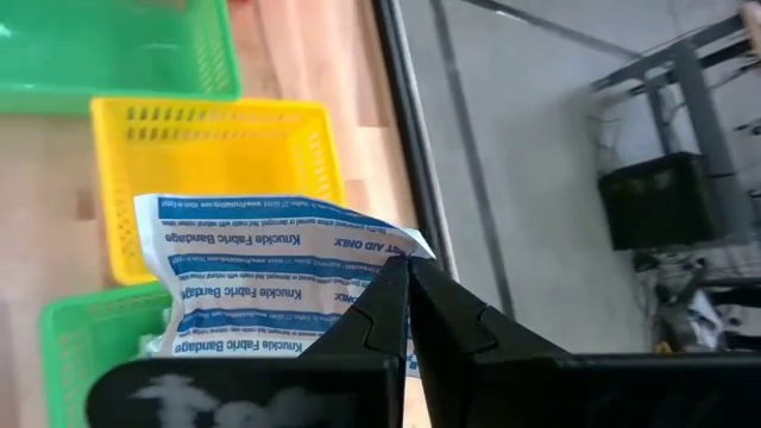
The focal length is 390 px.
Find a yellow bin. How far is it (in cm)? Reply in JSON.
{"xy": [246, 146], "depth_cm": 31.9}
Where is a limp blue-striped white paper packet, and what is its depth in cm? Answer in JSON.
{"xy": [265, 262], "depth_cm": 12.0}
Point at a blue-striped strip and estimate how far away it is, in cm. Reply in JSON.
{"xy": [205, 319], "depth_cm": 12.1}
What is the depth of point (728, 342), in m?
2.270
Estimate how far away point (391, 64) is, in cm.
44.1
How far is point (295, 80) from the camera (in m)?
0.368
